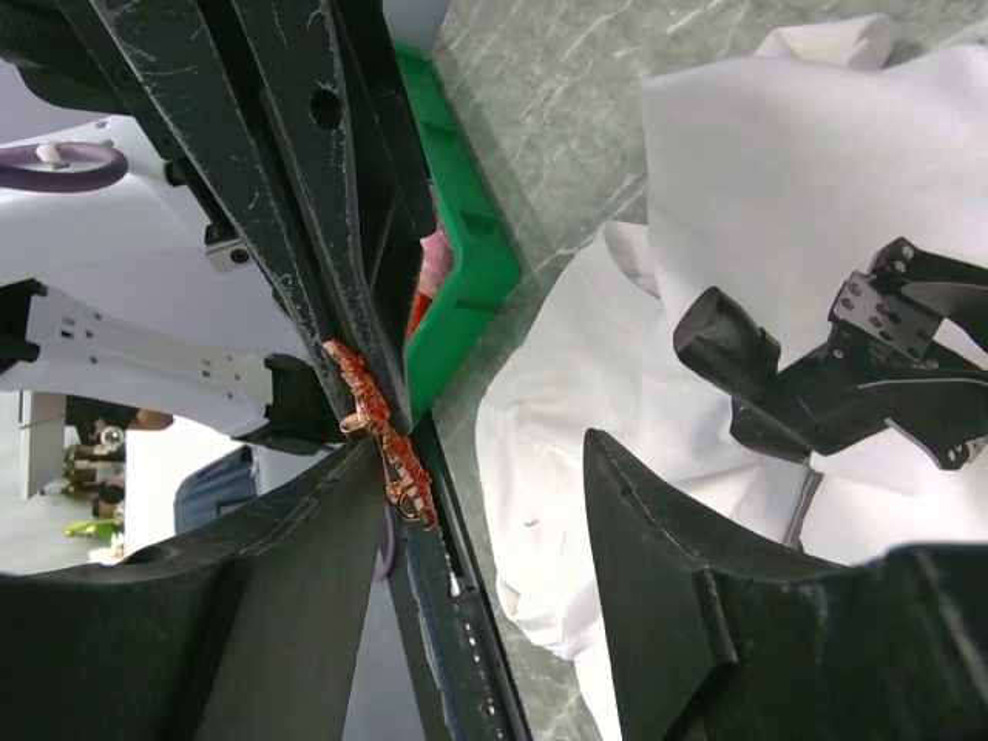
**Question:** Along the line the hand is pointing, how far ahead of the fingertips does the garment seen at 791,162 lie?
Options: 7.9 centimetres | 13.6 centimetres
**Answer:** 7.9 centimetres

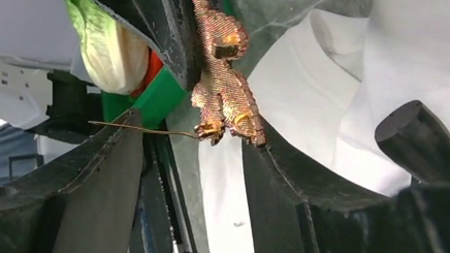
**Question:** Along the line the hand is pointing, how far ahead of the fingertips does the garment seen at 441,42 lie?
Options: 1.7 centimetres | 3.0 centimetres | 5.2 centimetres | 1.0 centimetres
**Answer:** 3.0 centimetres

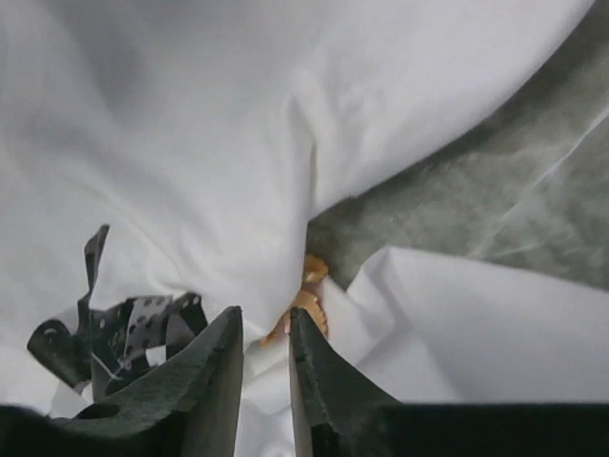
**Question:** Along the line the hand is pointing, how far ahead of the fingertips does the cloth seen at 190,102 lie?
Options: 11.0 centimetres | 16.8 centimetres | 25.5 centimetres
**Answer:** 11.0 centimetres

